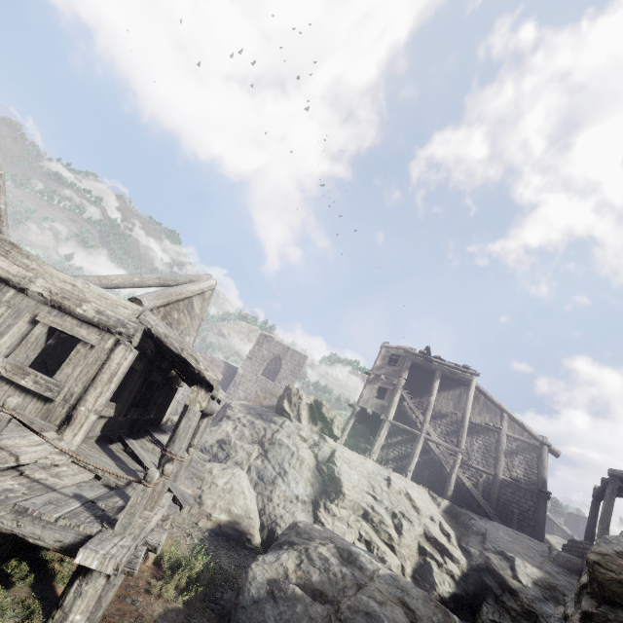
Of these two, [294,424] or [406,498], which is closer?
[406,498]

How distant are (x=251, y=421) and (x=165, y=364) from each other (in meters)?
9.65

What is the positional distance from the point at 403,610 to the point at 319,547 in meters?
2.67

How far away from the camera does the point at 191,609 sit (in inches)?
299

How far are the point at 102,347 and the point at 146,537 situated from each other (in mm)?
4114

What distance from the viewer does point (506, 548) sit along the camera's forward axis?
13.8 metres

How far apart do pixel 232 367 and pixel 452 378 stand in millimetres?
21946

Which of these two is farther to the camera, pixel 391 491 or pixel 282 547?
pixel 391 491

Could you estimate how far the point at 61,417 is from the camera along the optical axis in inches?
246

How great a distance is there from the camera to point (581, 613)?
14.0 feet

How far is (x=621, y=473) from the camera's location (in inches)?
667

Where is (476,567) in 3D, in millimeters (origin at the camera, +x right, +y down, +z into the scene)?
(7143, 11061, 13484)

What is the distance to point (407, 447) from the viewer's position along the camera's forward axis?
2222 centimetres

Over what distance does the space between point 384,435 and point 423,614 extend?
1533 cm

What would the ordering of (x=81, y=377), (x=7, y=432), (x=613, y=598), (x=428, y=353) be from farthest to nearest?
1. (x=428, y=353)
2. (x=81, y=377)
3. (x=7, y=432)
4. (x=613, y=598)

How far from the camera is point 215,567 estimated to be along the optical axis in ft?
32.6

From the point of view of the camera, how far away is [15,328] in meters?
6.60

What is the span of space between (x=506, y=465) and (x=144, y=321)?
23348 millimetres

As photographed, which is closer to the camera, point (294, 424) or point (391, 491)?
point (391, 491)

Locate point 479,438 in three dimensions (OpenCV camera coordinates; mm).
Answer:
(11666, 8825, 21641)

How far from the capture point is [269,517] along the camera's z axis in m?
13.5

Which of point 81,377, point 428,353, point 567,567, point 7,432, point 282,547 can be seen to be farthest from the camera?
point 428,353

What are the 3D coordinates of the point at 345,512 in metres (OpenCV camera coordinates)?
(1.50, 8.97, 13.91)
